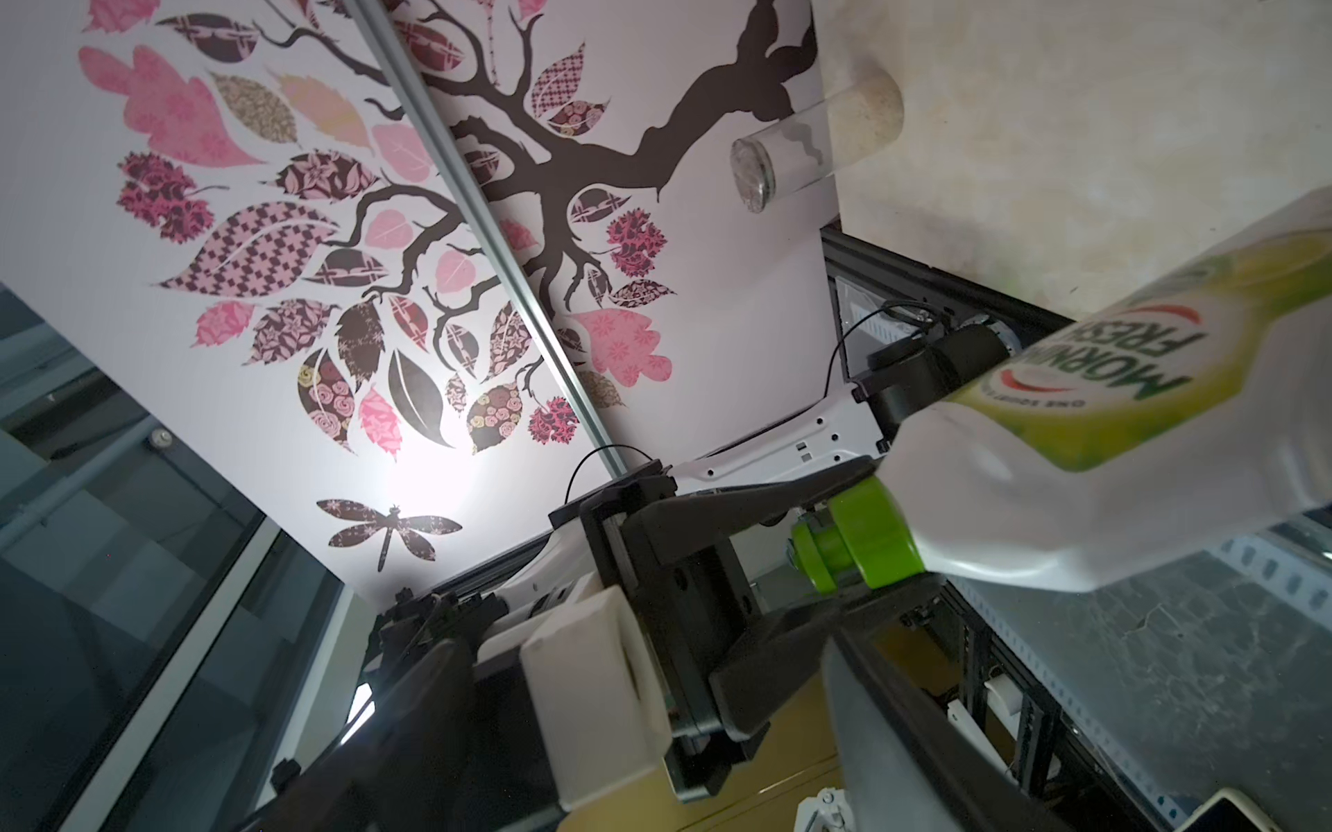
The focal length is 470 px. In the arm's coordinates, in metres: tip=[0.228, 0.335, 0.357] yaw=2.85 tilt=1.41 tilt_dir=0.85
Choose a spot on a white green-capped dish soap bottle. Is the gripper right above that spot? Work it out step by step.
White green-capped dish soap bottle: at (1140, 440)
Spot straight below the gripper: (652, 666)
Error right in the picture: about 0.001 m
Error up in the picture: about -0.013 m, ignoring height (the point only appears above the landing spot because of the viewpoint)
Picture right, in the arm's axes = (cos(yaw), sin(yaw)) = (cos(2.85), sin(2.85)) = (-0.958, 0.287)
Picture up, in the arm's axes = (-sin(yaw), cos(yaw)) = (-0.287, -0.958)
Move = error right * picture right + error up * picture up = 0.001 * (-0.958, 0.287) + (-0.013) * (-0.287, -0.958) = (0.003, 0.013) m
Target = tip + move = (0.228, 0.335) + (0.003, 0.013) = (0.231, 0.348) m
Length of the move = sqrt(0.003^2 + 0.013^2) = 0.013 m
Lined up (within 0.02 m)? 0.013 < 0.02, so yes
